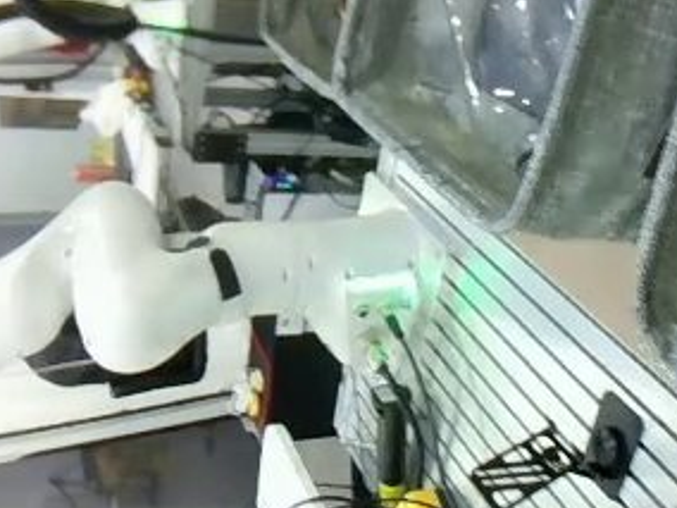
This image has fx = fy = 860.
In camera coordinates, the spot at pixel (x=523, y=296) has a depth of 0.828 m.
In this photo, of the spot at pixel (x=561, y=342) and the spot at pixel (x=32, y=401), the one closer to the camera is the spot at pixel (x=561, y=342).
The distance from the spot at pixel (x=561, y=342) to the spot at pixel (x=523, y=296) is 0.076 m.
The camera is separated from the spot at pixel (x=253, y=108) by 2.590 m.
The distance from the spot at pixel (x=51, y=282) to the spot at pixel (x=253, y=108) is 1.739 m.
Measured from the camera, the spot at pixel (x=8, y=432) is 3.538 m away.
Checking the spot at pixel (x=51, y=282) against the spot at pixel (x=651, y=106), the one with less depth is the spot at pixel (x=651, y=106).
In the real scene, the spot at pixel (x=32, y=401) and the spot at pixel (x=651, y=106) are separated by 3.703 m, point to point.
